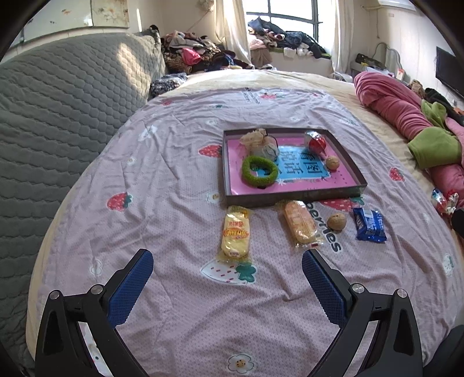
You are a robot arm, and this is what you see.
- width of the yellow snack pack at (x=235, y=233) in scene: 3.9 centimetres
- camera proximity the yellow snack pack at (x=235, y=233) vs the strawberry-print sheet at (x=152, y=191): The yellow snack pack
